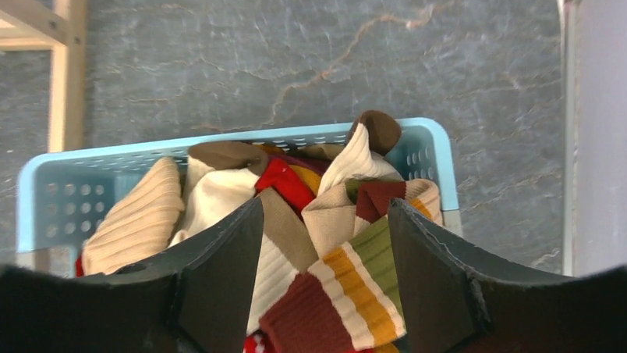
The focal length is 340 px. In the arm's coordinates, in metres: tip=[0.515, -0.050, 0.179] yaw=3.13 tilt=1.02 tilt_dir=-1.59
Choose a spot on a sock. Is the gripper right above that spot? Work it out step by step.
Sock: at (129, 237)
Spot straight below the gripper: (323, 207)
Error right in the picture: about -0.131 m
Error up in the picture: about -0.021 m
Picture right, in the arm's axes = (cos(yaw), sin(yaw)) = (cos(3.13), sin(3.13)) = (-1.000, 0.012)
Picture up, in the arm's axes = (-sin(yaw), cos(yaw)) = (-0.012, -1.000)
Move = error right * picture right + error up * picture up = -0.131 * (-1.000, 0.012) + (-0.021) * (-0.012, -1.000) = (0.131, 0.019) m
Goal = tip + move = (0.515, -0.050) + (0.131, 0.019) = (0.646, -0.031) m
Length of the move = sqrt(0.131^2 + 0.019^2) = 0.132 m
Lined up (within 0.02 m)? 0.132 >= 0.02, so no
